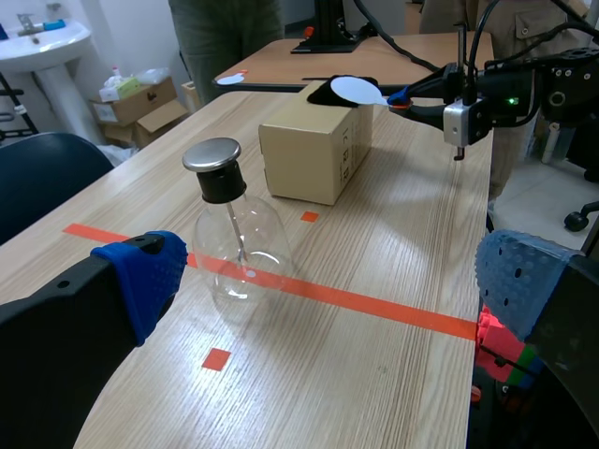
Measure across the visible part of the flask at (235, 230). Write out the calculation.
Physical size: about 16.1 cm
Opposite edges: (207, 140), (257, 300)
Size in the image = sqrt((257 - 207)^2 + (300 - 140)^2) = 168 px
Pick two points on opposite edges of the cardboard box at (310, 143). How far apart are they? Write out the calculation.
Physical size: about 12.9 cm
Opposite edges: (286, 196), (328, 107)
Size in the image = sqrt((328 - 286)^2 + (196 - 107)^2) = 98 px
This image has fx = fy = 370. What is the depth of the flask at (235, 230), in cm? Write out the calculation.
Distance = focal length * physical size / size in the image = 370 * 16.1 / 168 = 35.5 cm
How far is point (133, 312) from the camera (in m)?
0.09
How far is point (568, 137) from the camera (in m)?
1.74
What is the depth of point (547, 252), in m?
0.08
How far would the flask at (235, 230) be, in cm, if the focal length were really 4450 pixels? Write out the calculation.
Distance = focal length * physical size / size in the image = 4450 * 16.1 / 168 = 426.5 cm
